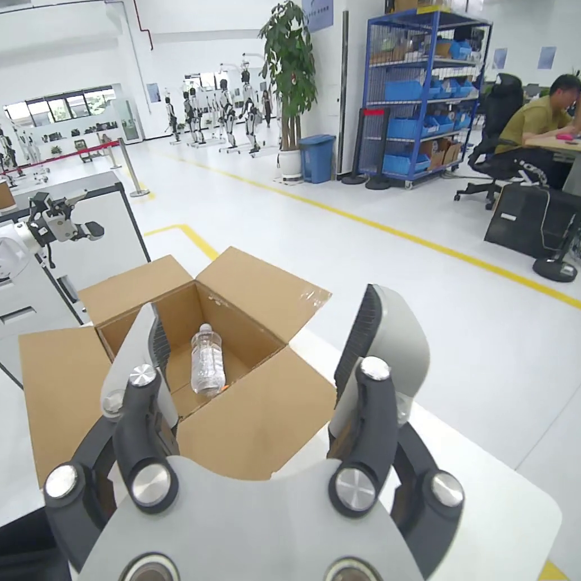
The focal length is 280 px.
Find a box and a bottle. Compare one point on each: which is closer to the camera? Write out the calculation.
Box: pixel (239, 420), depth: about 34.4 cm
Bottle: pixel (206, 363), depth: about 55.5 cm
Compare the depths: 34.4 < 55.5
Closer: box
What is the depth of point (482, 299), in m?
1.63
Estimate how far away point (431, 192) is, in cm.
311.3
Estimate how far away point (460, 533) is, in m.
0.34
